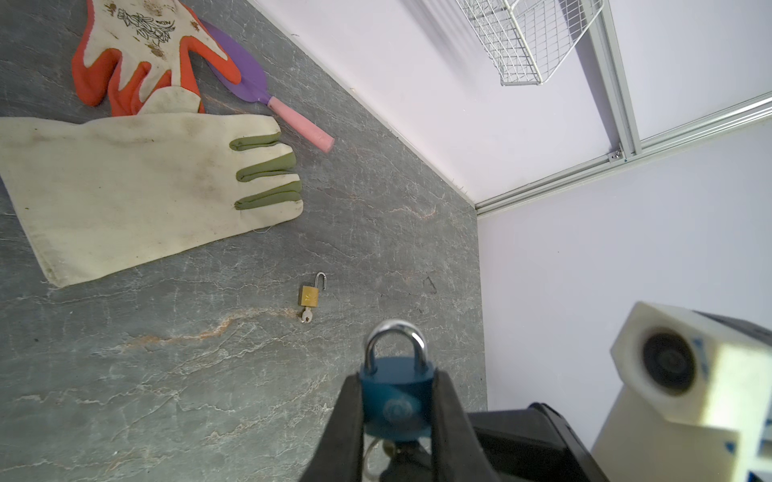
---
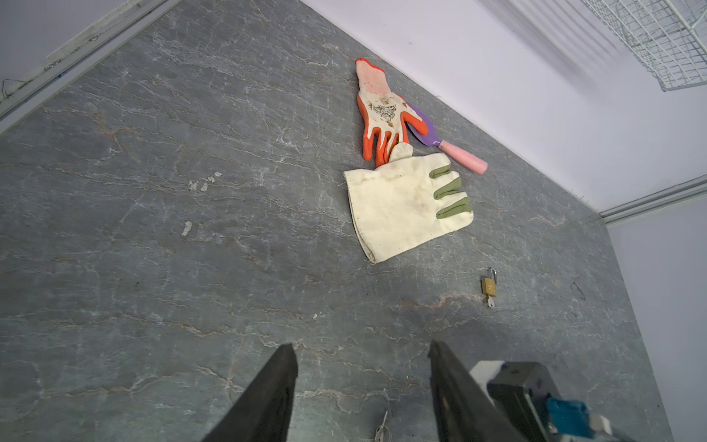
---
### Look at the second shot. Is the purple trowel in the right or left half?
Right.

